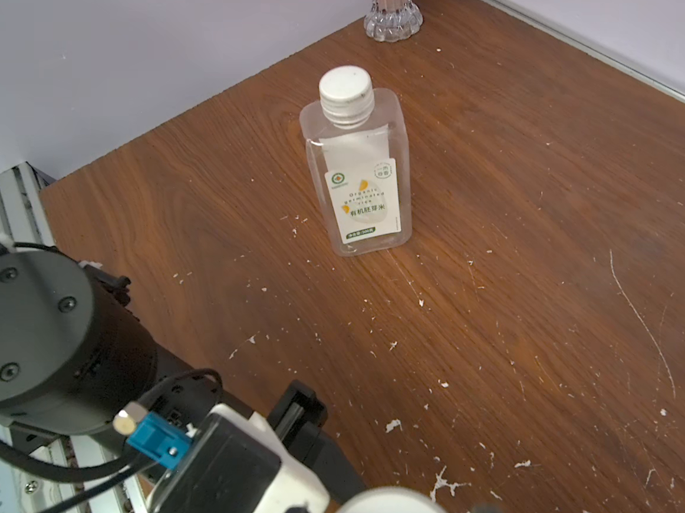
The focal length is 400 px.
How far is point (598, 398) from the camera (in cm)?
33.3
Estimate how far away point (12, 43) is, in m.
0.453
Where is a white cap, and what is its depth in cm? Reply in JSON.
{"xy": [345, 85], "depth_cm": 29.4}
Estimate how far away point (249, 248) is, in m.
0.440
